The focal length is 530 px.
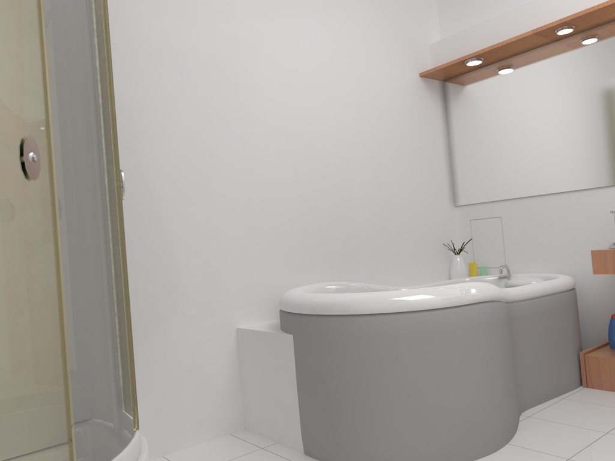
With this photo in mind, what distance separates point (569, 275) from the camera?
10.3ft

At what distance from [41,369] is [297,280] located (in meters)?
1.66

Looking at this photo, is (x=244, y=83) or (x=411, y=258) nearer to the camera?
(x=244, y=83)

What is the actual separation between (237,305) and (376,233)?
1.05 metres

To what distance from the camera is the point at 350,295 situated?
2052 mm

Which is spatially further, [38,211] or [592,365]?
[592,365]

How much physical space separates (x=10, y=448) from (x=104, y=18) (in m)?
1.31

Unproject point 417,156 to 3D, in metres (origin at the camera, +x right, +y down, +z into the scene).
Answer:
(0.73, -0.49, 3.52)

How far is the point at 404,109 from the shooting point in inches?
137

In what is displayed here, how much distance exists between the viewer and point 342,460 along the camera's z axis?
203cm

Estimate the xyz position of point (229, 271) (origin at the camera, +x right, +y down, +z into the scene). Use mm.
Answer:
(-375, 198, 2567)

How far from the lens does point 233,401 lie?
2528 millimetres

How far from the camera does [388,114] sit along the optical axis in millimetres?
3370

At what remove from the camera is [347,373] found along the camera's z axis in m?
2.01

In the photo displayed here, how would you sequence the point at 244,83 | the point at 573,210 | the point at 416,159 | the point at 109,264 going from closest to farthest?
1. the point at 109,264
2. the point at 244,83
3. the point at 573,210
4. the point at 416,159

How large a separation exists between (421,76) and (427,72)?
6 centimetres

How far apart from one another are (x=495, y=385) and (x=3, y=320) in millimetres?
1722

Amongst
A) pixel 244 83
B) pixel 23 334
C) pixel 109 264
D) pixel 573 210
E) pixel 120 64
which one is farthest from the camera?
pixel 573 210

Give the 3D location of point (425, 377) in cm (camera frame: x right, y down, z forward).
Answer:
(43, 54, 196)

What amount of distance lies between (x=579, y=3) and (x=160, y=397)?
2941 mm

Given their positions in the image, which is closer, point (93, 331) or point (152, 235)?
point (93, 331)

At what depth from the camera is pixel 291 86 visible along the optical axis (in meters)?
2.89

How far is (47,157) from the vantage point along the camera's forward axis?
4.38ft
